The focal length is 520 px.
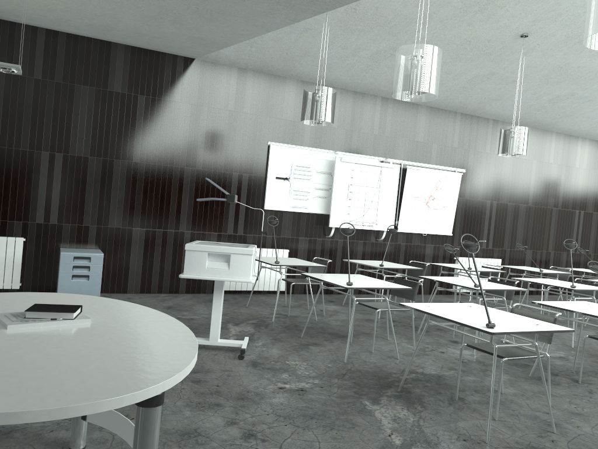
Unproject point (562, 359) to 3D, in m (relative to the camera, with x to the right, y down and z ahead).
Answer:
(2.63, 1.34, 5.17)

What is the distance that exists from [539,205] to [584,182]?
4.47 feet

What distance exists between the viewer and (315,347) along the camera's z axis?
16.0 ft

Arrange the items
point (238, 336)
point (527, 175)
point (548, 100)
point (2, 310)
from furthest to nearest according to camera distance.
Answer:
point (527, 175)
point (548, 100)
point (238, 336)
point (2, 310)

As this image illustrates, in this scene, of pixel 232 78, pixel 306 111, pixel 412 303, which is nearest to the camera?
pixel 412 303

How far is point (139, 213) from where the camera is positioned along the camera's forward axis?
22.6 feet

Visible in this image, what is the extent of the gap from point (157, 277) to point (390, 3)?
15.1 ft

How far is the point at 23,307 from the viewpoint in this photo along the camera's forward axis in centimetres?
223

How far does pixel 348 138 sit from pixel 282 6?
15.2 ft

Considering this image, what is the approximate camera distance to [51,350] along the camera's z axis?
5.43 ft

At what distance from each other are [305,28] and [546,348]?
4.75 m

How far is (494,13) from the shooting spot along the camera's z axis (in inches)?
256

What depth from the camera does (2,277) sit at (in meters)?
6.19

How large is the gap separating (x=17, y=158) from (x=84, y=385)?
5.78 metres

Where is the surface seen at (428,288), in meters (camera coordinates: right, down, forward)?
(2.27, 1.12, 9.09)

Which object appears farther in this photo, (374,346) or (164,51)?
(164,51)

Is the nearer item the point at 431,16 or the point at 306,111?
the point at 306,111

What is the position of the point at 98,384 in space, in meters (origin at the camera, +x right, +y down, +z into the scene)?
(-0.54, 0.43, 1.39)

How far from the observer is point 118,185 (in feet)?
22.2

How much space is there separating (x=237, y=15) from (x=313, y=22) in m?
2.59

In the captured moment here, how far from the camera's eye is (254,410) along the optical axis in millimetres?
3241

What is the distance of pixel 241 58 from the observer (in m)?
7.20

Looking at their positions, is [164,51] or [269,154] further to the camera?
[269,154]
